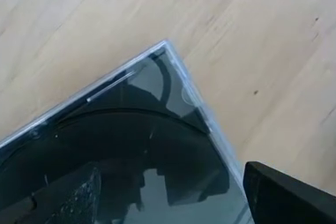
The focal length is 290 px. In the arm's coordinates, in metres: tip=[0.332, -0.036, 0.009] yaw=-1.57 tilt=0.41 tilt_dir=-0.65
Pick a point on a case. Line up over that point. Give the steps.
Case: pixel (119, 149)
Where the gripper would land: (154, 168)
Error right in the picture: about -0.015 m
Error up in the picture: about 0.008 m
Picture right, in the arm's axes = (cos(yaw), sin(yaw)) = (cos(-1.57), sin(-1.57)) = (0.001, -1.000)
Picture up, in the arm's axes = (-sin(yaw), cos(yaw)) = (1.000, 0.001)
Move = error right * picture right + error up * picture up = -0.015 * (0.001, -1.000) + 0.008 * (1.000, 0.001) = (0.008, 0.015) m
New position = tip + move = (0.332, -0.036) + (0.008, 0.015) = (0.340, -0.021) m
Length of the move = sqrt(0.008^2 + 0.015^2) = 0.017 m
Lined up to begin with (within 0.02 m)? 0.017 < 0.02, so yes
